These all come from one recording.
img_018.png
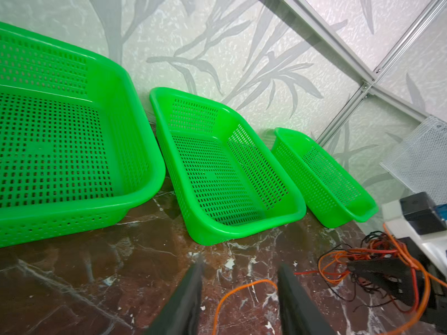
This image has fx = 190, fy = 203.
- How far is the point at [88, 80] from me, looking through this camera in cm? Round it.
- 42 centimetres
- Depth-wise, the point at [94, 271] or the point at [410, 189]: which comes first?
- the point at [94, 271]
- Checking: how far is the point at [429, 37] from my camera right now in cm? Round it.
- 56 centimetres
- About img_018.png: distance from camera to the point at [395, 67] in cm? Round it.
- 64 centimetres
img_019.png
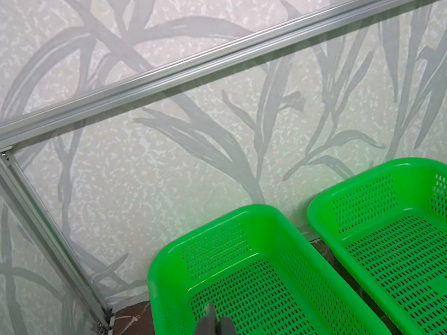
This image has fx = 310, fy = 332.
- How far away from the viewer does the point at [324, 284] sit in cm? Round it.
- 46 centimetres
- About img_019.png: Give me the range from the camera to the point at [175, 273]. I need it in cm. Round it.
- 59 centimetres
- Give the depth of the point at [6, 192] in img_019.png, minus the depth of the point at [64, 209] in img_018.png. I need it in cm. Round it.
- 32 centimetres
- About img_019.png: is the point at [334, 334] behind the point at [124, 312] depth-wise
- no
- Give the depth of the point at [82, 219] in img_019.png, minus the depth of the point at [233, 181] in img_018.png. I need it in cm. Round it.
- 10 centimetres
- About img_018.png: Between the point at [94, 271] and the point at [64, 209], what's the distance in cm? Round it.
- 10 centimetres
